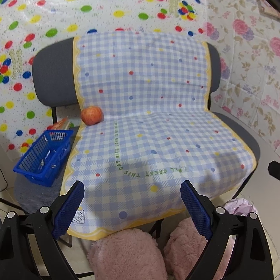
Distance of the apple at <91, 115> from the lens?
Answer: It's 43.5 centimeters away.
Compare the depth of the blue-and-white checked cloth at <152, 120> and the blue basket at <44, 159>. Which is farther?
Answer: I think the blue-and-white checked cloth.
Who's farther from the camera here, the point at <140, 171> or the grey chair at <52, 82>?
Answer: Probably the grey chair at <52, 82>.
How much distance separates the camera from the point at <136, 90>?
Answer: Maybe 48.0 centimeters.
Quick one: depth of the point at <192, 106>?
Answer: Around 57.5 centimeters.
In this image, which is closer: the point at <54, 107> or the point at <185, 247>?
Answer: Should be the point at <185, 247>.
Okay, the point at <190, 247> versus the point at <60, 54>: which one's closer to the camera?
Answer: The point at <190, 247> sits closer.
